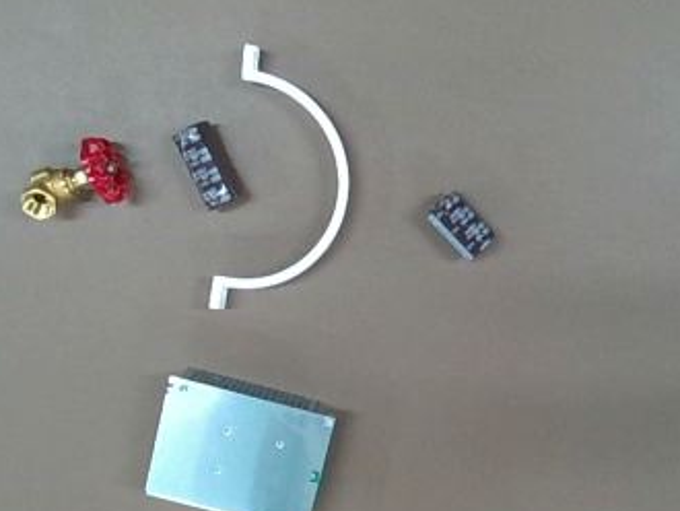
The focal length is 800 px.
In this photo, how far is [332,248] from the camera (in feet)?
2.06

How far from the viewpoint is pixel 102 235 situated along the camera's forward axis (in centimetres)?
63.2

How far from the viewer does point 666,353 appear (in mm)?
624

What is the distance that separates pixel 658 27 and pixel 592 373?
26.8 cm

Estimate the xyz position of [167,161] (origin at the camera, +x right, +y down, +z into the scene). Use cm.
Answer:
(-13.2, -7.1, 62.6)

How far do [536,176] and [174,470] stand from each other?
36.0cm

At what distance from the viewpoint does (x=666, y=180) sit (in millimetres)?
613

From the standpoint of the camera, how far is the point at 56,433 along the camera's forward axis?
0.65m

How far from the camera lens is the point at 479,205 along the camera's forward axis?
619 millimetres

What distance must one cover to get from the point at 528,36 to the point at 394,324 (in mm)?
240

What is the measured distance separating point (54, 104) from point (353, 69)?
23.0 cm

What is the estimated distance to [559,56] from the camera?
1.994 feet

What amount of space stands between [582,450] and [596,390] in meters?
0.05

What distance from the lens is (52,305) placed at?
0.64m

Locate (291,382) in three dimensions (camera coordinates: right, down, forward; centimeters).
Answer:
(-3.9, 10.2, 63.7)

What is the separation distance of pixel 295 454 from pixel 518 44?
13.88 inches

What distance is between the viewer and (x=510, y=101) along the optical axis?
24.09 inches

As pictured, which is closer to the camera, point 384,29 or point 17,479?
point 384,29

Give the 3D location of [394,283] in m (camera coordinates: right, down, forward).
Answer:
(0.043, 0.022, 0.627)
